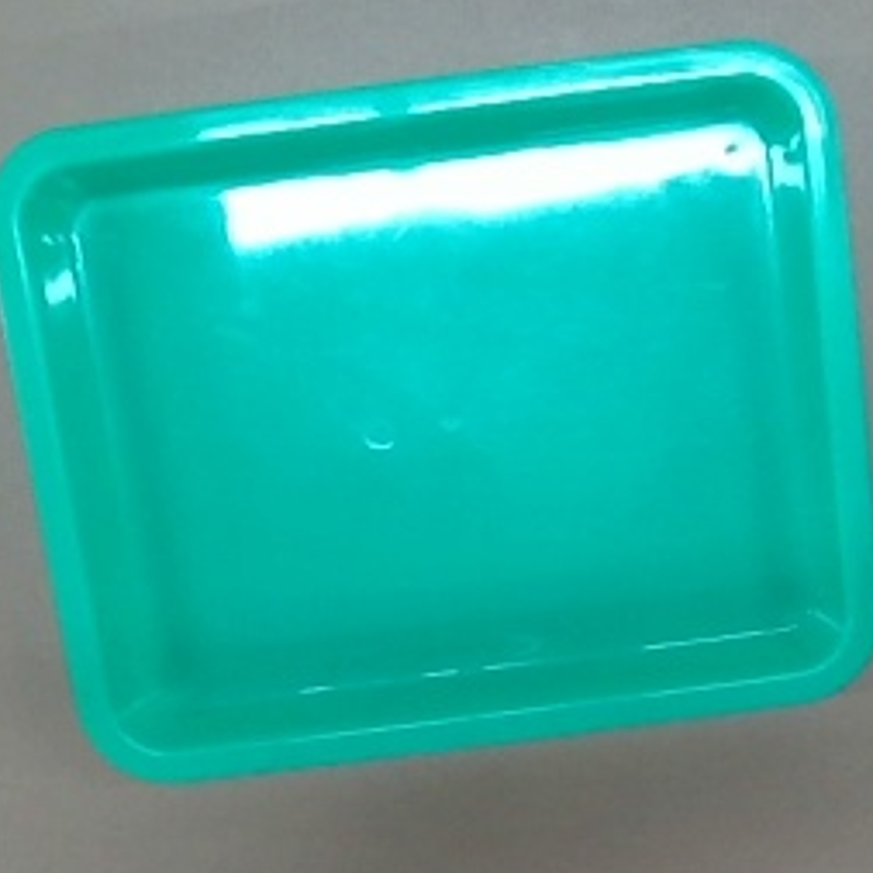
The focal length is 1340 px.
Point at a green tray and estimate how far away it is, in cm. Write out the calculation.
Location: (439, 412)
Opposite edges: (32, 467), (860, 361)
Apparent size = sqrt((860 - 32)**2 + (467 - 361)**2) = 835 px
Actual size ~ 33.0 cm
Distance = focal length * actual size / apparent size = 1340 * 33.0 / 835 = 53.0 cm
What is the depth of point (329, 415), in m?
0.56
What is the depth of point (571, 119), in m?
0.53
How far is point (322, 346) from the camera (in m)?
0.55
